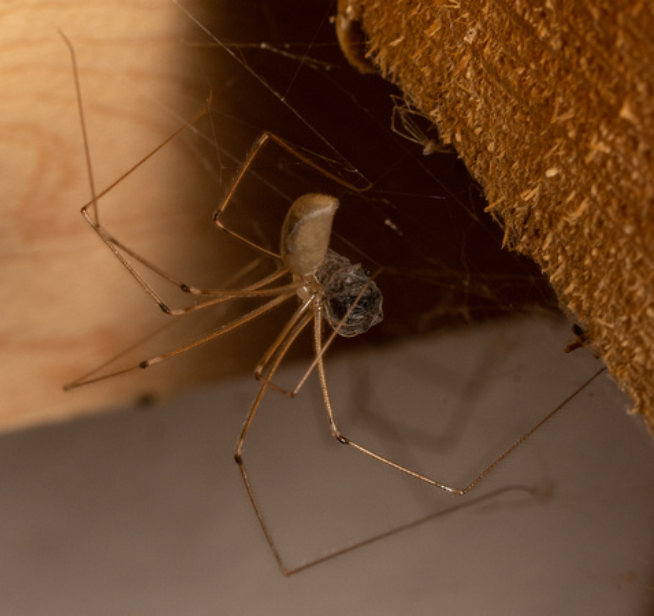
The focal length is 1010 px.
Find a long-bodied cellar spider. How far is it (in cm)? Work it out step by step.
Position in the image: (275, 289)
Opposite edges: (62, 34), (460, 494)
Size in pixels = sqrt((460 - 62)**2 + (494 - 34)**2) = 608 px
Real size ~ 4.5 cm
Depth = focal length * real size / size in pixels = 1010 * 4.5 / 608 = 7.5 cm
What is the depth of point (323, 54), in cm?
7.3
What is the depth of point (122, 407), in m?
0.090
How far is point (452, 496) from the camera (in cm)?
7.7
